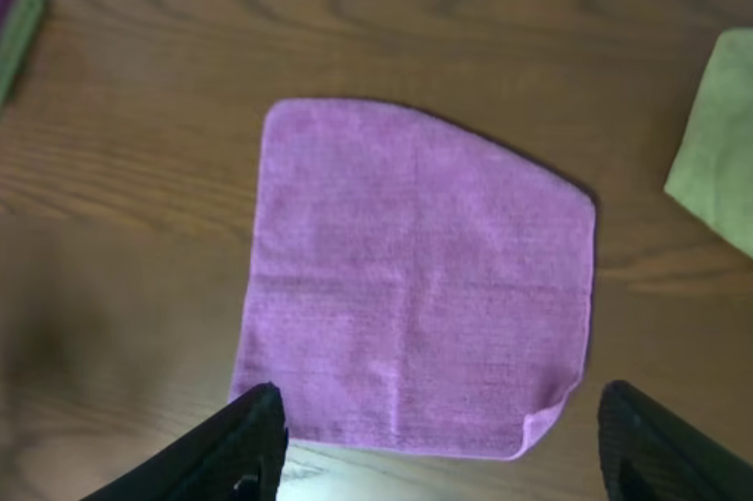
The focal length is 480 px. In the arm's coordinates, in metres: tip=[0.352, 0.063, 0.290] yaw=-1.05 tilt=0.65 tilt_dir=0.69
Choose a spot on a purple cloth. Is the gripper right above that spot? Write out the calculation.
Purple cloth: pixel (417, 311)
Going straight down, the gripper lands at: (482, 365)
Error right in the picture ~ -0.053 m
Error up in the picture ~ 0.042 m
Picture right, in the arm's axes = (cos(yaw), sin(yaw)) = (cos(-1.05), sin(-1.05)) = (0.498, -0.867)
Picture up, in the arm's axes = (-sin(yaw), cos(yaw)) = (0.867, 0.498)
Move = error right * picture right + error up * picture up = -0.053 * (0.498, -0.867) + 0.042 * (0.867, 0.498) = (0.010, 0.067) m
New position = tip + move = (0.352, 0.063) + (0.010, 0.067) = (0.362, 0.130) m
Distance to move = sqrt(0.010**2 + 0.067**2) = 0.068 m
Lined up (within 0.02 m)? 0.068 >= 0.02, so no
